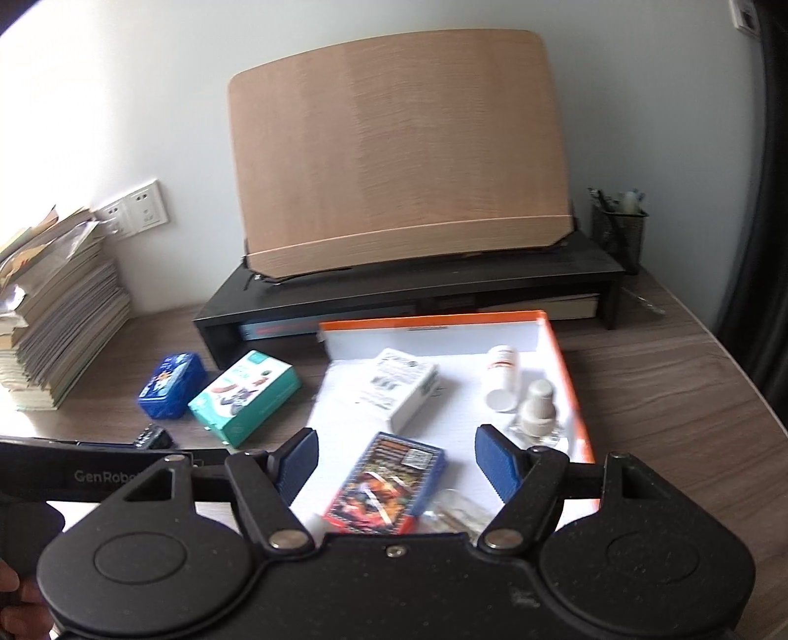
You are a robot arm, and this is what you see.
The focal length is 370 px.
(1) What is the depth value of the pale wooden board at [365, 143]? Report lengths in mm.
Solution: It's roughly 364 millimetres from the lens.
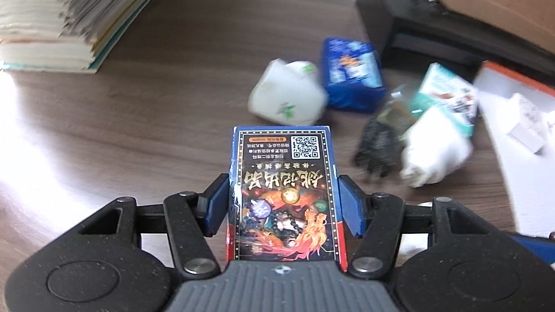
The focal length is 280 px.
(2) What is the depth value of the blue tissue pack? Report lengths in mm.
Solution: It's roughly 270 millimetres from the lens.
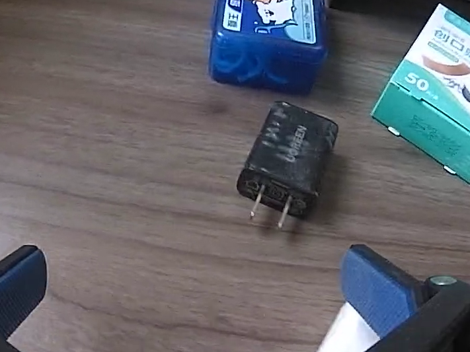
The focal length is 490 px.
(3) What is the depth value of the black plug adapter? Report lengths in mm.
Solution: It's roughly 208 millimetres from the lens.
